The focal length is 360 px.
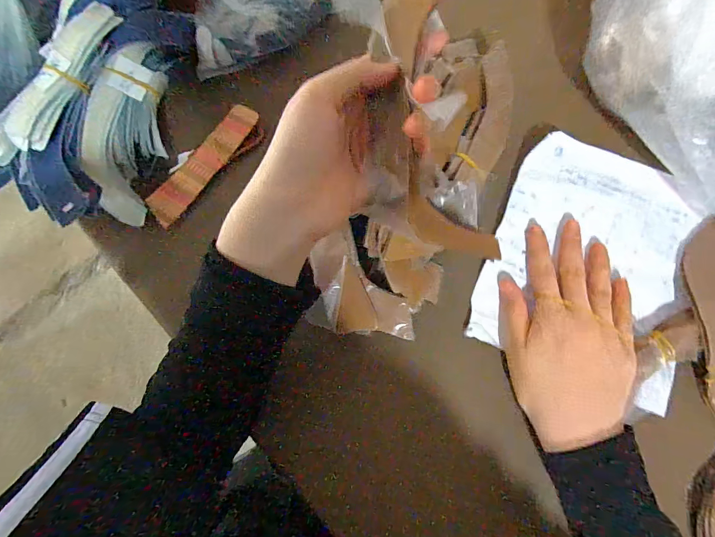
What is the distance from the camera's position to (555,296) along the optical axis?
0.294m

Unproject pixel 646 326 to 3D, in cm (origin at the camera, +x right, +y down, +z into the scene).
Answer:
(24.0, 4.8, 30.2)

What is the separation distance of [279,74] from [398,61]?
18.1 cm

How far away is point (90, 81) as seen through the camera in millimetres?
297

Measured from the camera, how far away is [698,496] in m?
0.279

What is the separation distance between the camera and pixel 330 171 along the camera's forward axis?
22.6cm

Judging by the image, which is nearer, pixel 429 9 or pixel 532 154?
pixel 429 9

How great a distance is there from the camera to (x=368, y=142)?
0.236m

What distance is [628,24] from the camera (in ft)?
0.853

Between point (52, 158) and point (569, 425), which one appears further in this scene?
point (52, 158)

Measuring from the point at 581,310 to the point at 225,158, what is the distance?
0.336 meters

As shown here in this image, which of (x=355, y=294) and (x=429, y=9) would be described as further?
(x=355, y=294)

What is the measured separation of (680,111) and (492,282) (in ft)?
0.553

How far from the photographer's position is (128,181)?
32.6cm

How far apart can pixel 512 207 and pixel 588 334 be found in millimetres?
119

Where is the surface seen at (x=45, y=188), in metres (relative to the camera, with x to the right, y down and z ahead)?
(-0.248, -0.063, 0.290)

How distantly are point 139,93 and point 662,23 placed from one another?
40.3 centimetres

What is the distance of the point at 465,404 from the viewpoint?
327mm

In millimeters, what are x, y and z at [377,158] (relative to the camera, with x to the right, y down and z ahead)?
(13, -73, 243)

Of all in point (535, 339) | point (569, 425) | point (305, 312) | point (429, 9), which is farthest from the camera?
point (305, 312)

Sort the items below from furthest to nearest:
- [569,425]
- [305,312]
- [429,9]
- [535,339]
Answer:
[305,312], [535,339], [569,425], [429,9]

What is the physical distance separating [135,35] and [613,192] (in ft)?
1.443

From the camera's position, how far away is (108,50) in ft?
1.003
